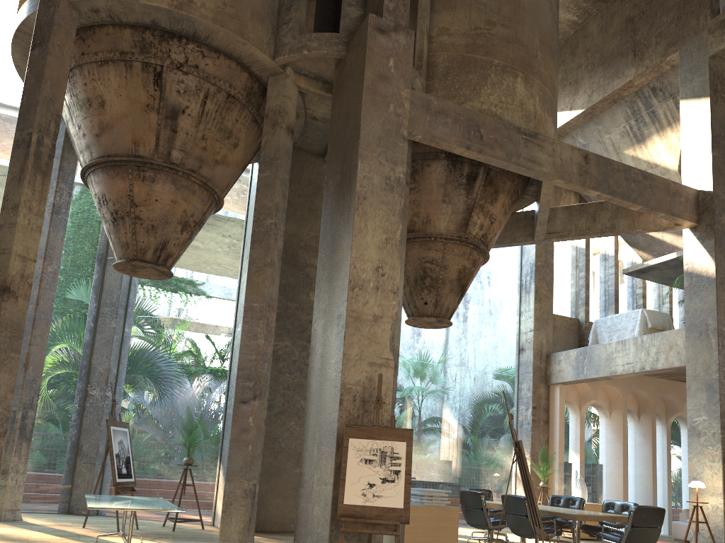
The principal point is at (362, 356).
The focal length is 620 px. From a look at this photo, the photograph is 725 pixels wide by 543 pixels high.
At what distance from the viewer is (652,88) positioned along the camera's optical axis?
1286 centimetres

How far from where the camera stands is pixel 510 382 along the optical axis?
57081 millimetres

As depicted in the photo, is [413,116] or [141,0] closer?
[141,0]

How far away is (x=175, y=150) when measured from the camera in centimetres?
827

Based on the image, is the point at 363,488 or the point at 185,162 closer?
the point at 363,488

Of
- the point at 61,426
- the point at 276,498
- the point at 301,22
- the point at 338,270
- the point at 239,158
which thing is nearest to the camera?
the point at 338,270

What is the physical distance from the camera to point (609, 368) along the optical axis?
503 inches

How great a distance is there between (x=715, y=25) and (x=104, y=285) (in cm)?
1188

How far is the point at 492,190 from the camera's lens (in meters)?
10.1

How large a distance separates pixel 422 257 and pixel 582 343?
6.62 meters

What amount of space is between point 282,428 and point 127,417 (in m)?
32.6

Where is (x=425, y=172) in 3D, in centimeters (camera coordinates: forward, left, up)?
(985, -100, 291)

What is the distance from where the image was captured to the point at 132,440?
36.4m

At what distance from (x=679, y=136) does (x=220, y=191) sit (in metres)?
9.69

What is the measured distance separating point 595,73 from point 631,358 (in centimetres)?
652

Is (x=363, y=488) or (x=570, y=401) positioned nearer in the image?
(x=363, y=488)

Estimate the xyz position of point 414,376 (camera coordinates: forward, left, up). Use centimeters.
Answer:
(5226, -437, -176)

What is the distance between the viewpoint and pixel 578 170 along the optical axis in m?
9.79

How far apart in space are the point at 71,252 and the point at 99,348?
35429 mm

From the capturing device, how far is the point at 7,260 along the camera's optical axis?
22.1ft

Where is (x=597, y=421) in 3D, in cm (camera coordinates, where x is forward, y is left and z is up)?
(5692, -2153, -607)

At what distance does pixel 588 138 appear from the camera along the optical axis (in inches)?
574

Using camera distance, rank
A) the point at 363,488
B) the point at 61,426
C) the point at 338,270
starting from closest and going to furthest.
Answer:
the point at 363,488, the point at 338,270, the point at 61,426
